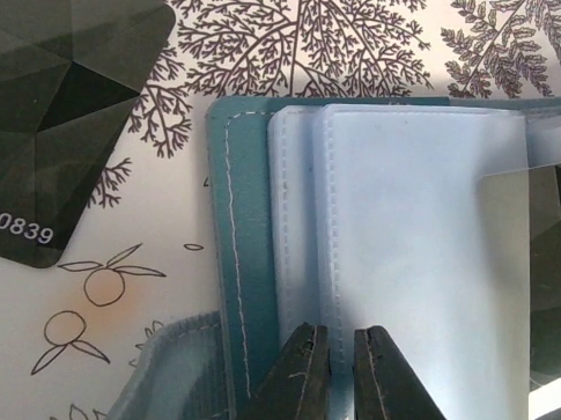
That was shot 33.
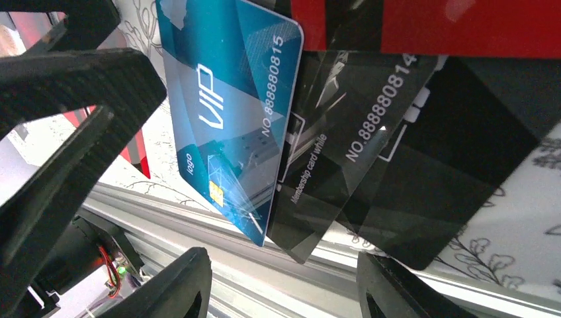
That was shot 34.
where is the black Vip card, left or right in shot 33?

left

